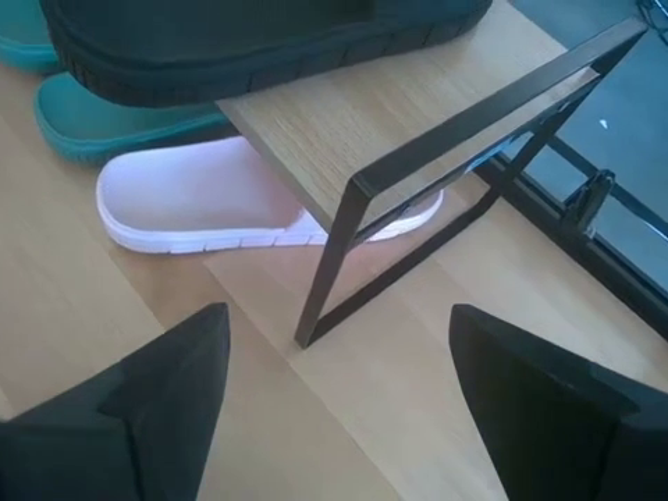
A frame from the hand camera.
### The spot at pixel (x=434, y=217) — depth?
about 39.2 centimeters

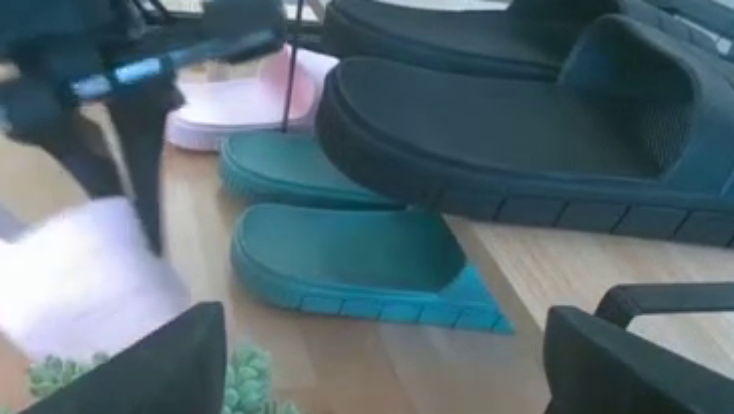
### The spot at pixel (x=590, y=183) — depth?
about 25.4 centimeters

